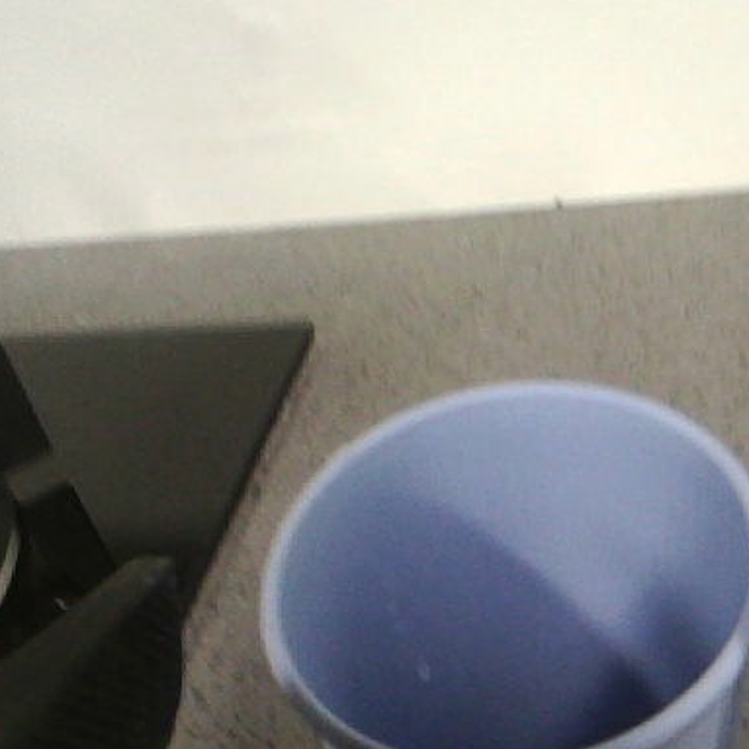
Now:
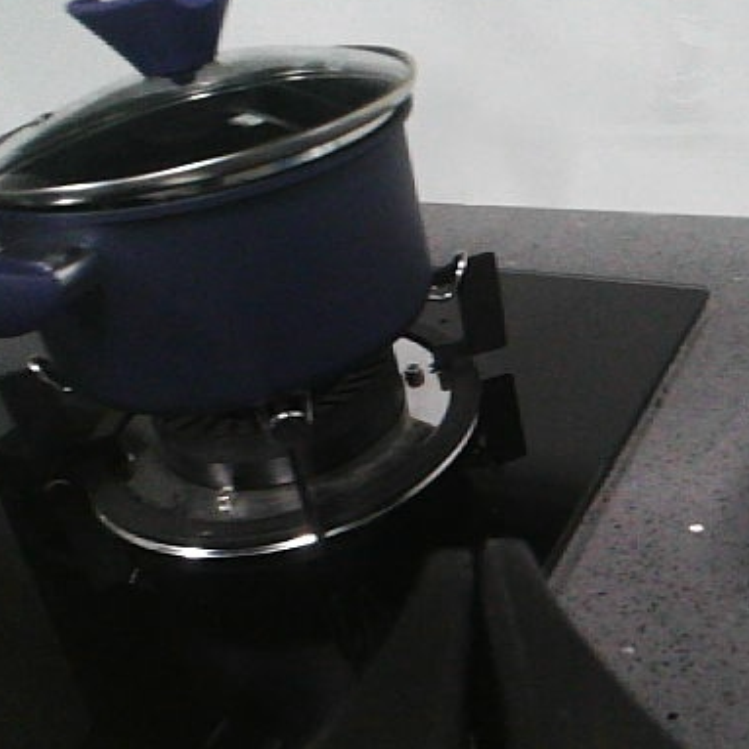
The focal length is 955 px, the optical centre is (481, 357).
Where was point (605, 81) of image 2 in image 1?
[157, 82]
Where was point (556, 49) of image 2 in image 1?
[87, 49]
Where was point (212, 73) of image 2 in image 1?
out of view
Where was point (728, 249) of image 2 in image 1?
[338, 265]
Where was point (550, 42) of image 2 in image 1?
[77, 40]
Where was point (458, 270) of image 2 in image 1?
out of view
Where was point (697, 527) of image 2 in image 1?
hidden
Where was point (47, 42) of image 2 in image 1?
out of view
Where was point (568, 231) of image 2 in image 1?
[153, 267]
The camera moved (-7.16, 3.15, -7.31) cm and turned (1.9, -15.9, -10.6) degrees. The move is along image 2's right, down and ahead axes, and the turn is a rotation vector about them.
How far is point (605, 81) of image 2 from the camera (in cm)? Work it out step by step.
Match in image 1: (157, 82)
Lens distortion: small
With the camera's turn undone = (157, 82) rotated by (-1.9, 15.9, 10.6) degrees = (483, 99)
Parallax in x = 483 - 605 = -122 px
Pixels from centre = 483 - 481 = 2 px
Depth = (focal length * move right - pixels from centre * move ahead) / parallax = (955 * (-7.16) - 2 * (-7.31)) / (-122) = (-6837.8 - (-14.62)) / (-122) = -6823.18 / (-122) = 55.9 cm
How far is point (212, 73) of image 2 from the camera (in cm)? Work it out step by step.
Match in image 1: out of view, so can't triangulate
Depth by eye ≈ 35.7 cm
